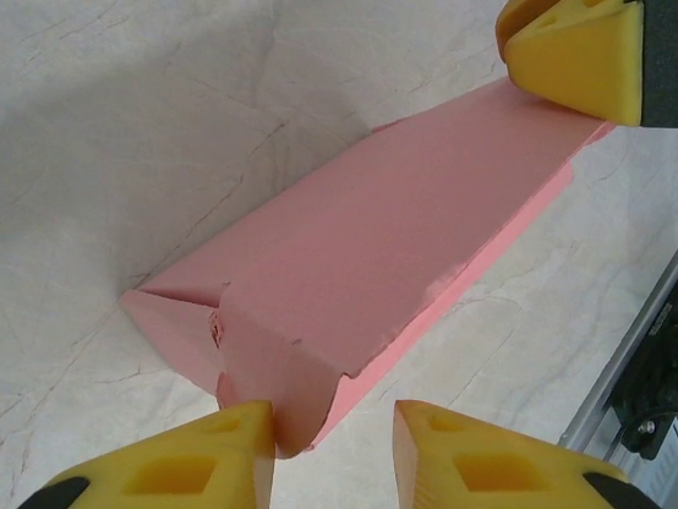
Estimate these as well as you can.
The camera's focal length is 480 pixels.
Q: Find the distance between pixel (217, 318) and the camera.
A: Roughly 11.4 centimetres.
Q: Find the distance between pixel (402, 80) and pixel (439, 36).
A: It comes to 4.9 centimetres.
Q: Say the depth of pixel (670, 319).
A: About 42.9 centimetres.
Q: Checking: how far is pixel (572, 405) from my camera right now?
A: The camera is 35.5 centimetres from pixel (572, 405).
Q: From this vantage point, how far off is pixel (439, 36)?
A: 30.0 centimetres, roughly.
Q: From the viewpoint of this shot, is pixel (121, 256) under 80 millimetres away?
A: no
